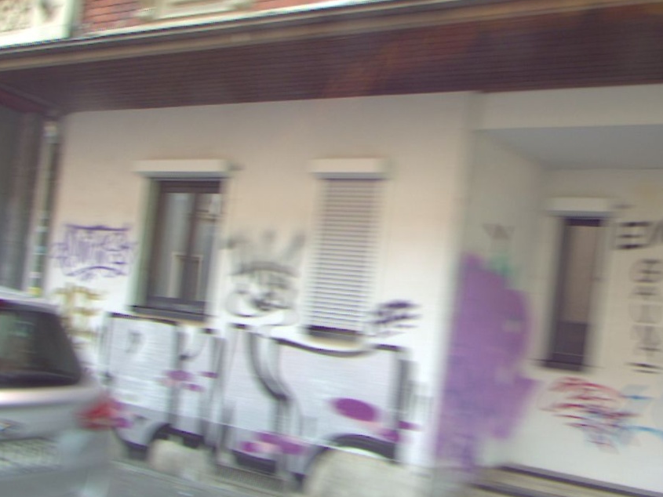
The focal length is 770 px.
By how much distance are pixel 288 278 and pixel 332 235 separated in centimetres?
57

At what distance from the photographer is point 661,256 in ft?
20.3

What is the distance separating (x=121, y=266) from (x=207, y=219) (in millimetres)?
981

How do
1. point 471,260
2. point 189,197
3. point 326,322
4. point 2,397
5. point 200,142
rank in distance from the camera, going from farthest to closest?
1. point 189,197
2. point 200,142
3. point 326,322
4. point 471,260
5. point 2,397

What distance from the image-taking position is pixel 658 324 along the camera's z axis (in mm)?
6100

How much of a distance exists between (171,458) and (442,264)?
324 centimetres

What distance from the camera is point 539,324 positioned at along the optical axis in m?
6.74

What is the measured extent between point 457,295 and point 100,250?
415 cm

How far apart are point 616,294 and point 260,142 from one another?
3.45m

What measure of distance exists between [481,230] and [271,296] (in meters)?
1.96

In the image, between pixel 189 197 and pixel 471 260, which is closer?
pixel 471 260

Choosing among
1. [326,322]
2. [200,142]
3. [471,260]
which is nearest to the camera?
[471,260]

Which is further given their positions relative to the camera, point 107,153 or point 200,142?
point 107,153

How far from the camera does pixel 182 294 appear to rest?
7.82 meters

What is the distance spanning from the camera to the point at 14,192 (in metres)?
9.18

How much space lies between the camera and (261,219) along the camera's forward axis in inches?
285

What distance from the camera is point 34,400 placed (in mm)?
3718

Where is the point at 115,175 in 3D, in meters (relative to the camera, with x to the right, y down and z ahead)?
(-2.17, -0.68, 8.51)

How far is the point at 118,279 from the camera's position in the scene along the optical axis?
27.0 feet

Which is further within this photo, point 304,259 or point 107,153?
point 107,153

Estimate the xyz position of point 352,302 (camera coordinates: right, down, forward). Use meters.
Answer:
(0.18, 0.44, 6.45)

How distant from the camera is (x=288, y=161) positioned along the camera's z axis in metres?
7.15

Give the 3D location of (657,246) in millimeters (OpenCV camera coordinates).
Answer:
(2716, -33, 6221)
